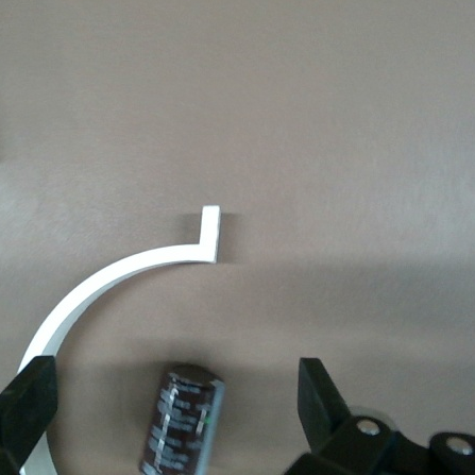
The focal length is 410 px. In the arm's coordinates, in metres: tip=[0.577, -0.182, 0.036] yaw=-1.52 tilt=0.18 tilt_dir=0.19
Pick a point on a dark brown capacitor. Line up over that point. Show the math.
Dark brown capacitor: at (181, 417)
Where the gripper would land: (182, 364)
Error right in the picture ≈ 0.000 m
Error up in the picture ≈ -0.019 m
Picture right, in the arm's axes = (cos(yaw), sin(yaw)) = (cos(-1.52), sin(-1.52)) = (0.051, -0.999)
Picture up, in the arm's axes = (-sin(yaw), cos(yaw)) = (0.999, 0.051)
Move = error right · picture right + error up · picture up = 0.000 · (0.051, -0.999) + (-0.019) · (0.999, 0.051) = (-0.019, -0.001) m
Target = tip + move = (0.577, -0.182) + (-0.019, -0.001) = (0.558, -0.183) m
Distance to move = √((-0.019)² + (-0.001)²) = 0.019 m
Lined up before moving (within 0.02 m)? 0.019 < 0.02, so yes
